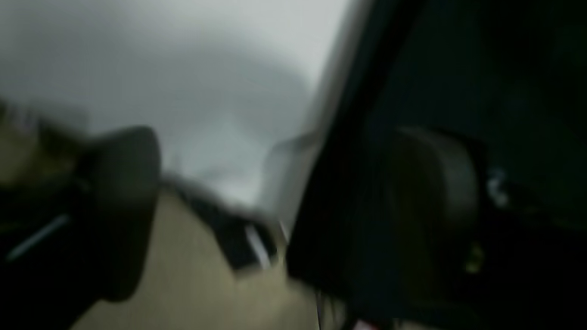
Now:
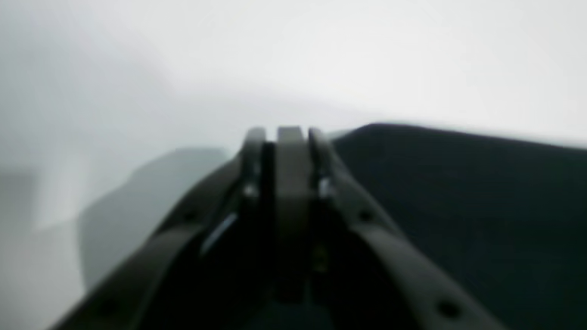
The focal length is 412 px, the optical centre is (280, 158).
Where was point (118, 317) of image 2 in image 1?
on the gripper
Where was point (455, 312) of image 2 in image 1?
on the gripper
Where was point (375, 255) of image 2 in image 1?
on the gripper
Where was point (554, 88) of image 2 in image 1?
out of view
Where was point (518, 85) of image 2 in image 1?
out of view
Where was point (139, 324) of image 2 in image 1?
on the gripper
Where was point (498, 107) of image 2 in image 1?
out of view
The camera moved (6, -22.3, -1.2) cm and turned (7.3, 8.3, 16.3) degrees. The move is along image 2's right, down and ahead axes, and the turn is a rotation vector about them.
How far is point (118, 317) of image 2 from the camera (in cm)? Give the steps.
Same point in image 1: it moves with the camera, so can't triangulate
Depth ≈ 6.1 cm
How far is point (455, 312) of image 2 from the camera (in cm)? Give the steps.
Same point in image 1: it moves with the camera, so can't triangulate
Depth ≈ 6.3 cm
